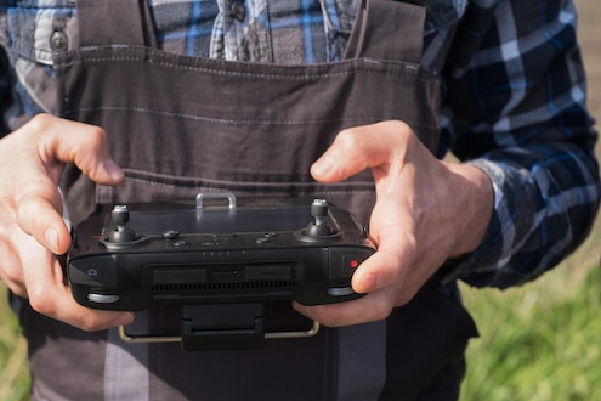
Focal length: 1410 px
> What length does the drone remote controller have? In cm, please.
Roughly 17.5 centimeters
